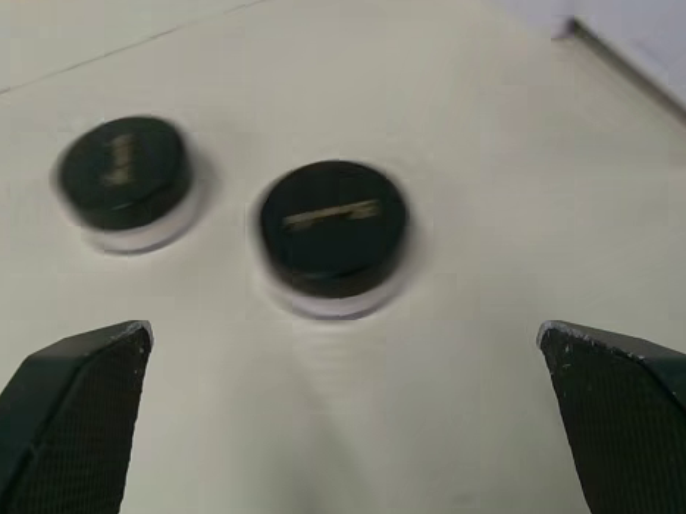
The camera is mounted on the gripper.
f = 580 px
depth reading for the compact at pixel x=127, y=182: 21.6 cm
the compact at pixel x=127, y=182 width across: 4.8 cm
